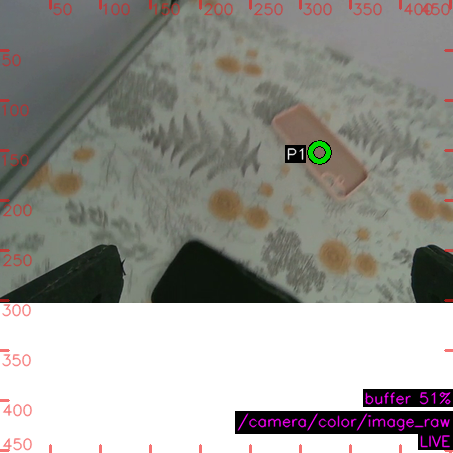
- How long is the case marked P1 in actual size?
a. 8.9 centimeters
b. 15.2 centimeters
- b.
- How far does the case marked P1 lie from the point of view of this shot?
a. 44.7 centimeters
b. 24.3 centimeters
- a.
